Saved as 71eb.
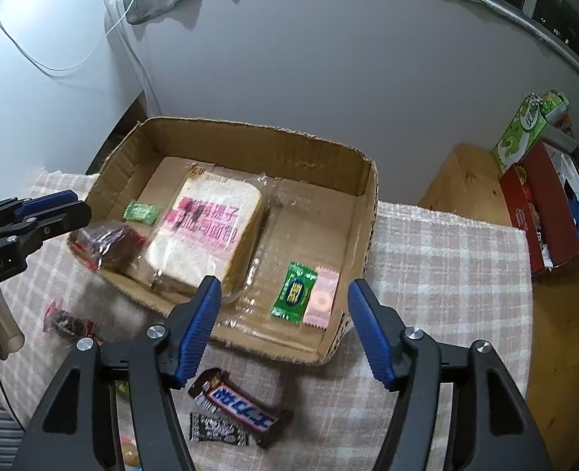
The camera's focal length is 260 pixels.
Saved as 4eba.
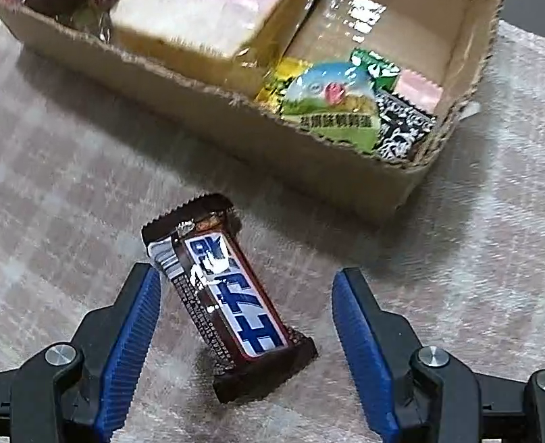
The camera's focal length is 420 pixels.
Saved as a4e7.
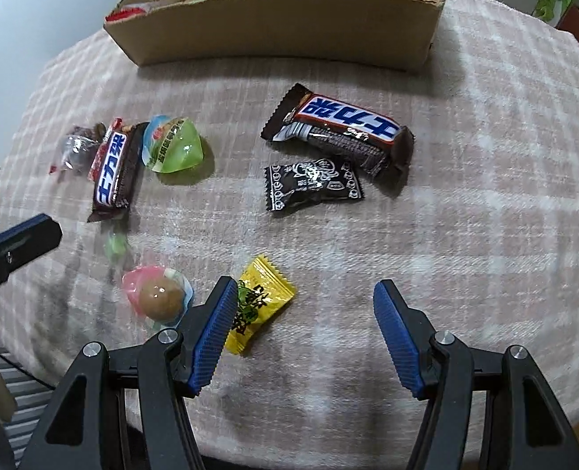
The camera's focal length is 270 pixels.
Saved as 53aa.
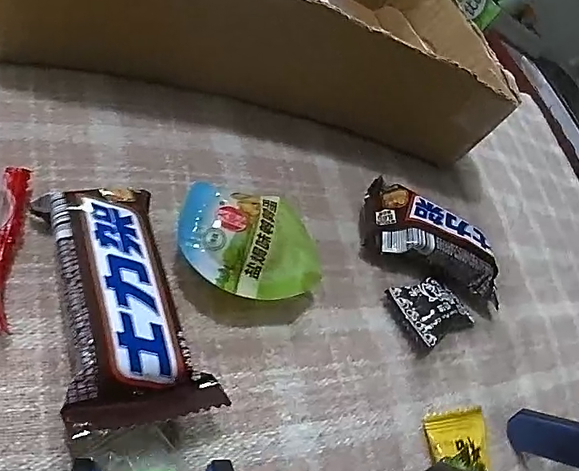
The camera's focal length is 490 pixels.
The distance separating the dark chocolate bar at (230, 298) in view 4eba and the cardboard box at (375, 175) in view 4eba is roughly 2.7 inches.
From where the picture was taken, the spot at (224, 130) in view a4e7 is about 6.4 inches away.
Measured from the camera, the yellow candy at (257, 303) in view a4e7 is 5.2 inches away.
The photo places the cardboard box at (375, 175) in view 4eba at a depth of 5.0 inches.
